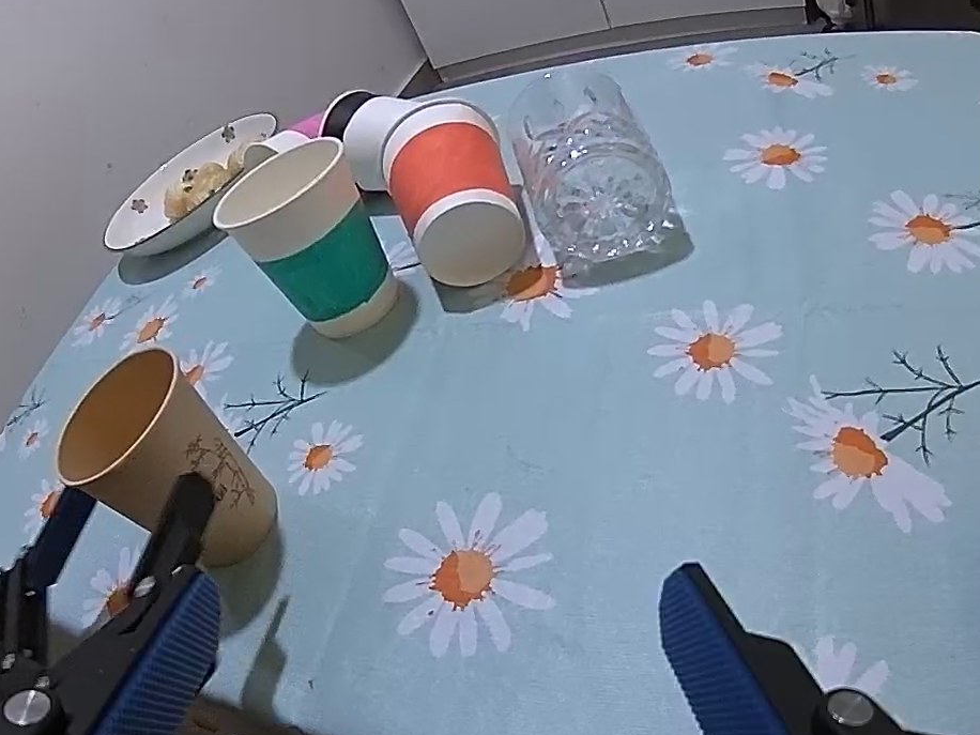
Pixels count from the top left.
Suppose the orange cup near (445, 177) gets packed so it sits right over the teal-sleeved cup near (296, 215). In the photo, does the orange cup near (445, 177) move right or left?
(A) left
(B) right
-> A
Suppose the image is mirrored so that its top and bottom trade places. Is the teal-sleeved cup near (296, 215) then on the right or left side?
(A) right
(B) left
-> B
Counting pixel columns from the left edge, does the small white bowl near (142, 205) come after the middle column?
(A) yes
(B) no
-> B
